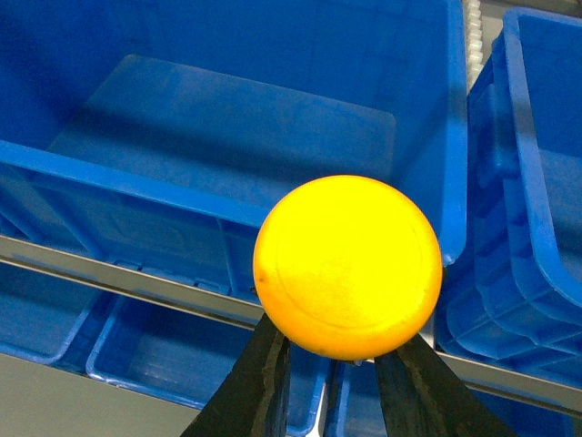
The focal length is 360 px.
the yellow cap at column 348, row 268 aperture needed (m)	0.037
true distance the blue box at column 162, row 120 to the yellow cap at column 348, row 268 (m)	0.455
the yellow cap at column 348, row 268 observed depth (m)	0.070
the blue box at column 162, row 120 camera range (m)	0.461
